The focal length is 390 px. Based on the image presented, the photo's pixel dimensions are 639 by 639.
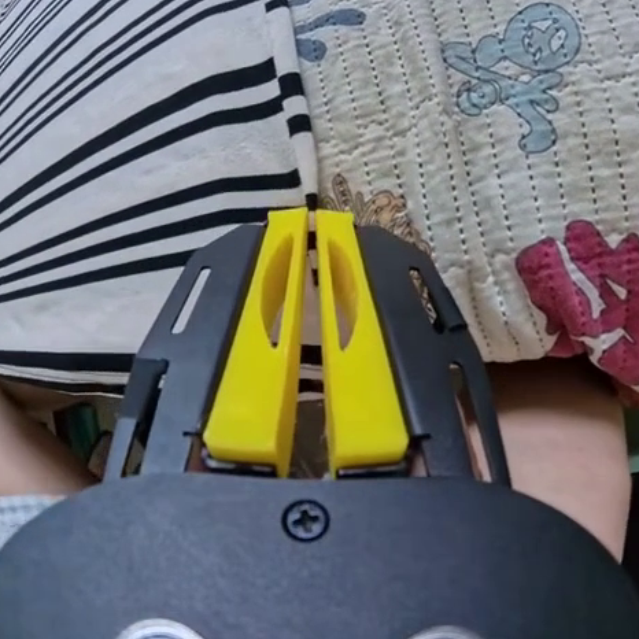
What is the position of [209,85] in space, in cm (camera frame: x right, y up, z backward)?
(-8.2, 16.7, -23.8)

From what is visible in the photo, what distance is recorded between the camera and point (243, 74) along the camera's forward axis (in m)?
0.23

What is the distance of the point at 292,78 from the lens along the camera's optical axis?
21.4 centimetres

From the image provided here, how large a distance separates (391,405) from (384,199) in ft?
0.54

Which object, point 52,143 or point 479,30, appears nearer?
point 479,30

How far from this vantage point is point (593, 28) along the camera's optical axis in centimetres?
14.3

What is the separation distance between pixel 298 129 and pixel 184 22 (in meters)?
0.16

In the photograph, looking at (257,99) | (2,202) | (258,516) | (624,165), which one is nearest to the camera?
(258,516)

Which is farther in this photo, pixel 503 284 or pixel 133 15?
pixel 133 15

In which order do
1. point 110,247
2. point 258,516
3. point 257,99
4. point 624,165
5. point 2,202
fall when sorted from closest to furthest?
point 258,516
point 624,165
point 257,99
point 110,247
point 2,202

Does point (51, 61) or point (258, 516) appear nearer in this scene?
point (258, 516)

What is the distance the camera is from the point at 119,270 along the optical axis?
0.945 feet

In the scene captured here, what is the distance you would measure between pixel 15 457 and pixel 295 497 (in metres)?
0.82

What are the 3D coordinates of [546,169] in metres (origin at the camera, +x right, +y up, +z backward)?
(0.124, 0.075, -0.176)

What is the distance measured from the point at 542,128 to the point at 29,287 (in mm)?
485

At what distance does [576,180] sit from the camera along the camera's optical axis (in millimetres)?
171

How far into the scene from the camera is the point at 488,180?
190mm

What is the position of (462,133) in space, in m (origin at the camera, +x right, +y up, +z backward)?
(0.082, 0.101, -0.190)

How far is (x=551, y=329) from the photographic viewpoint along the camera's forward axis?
8.08 inches

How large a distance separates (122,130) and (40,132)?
0.550ft

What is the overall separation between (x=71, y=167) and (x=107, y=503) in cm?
37.0

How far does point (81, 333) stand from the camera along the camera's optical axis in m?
0.32

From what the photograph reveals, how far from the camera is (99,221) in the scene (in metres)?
0.29
